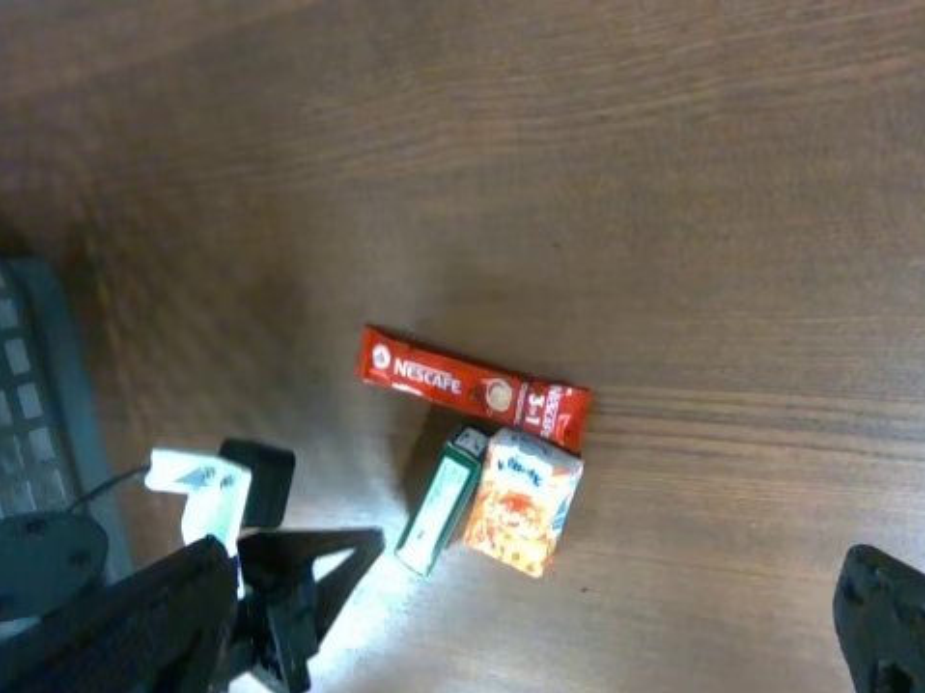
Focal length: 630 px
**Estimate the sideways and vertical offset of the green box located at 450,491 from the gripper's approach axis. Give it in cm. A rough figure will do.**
Left by 5 cm / down by 16 cm.

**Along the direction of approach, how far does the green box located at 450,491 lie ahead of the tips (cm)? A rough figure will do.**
23 cm.

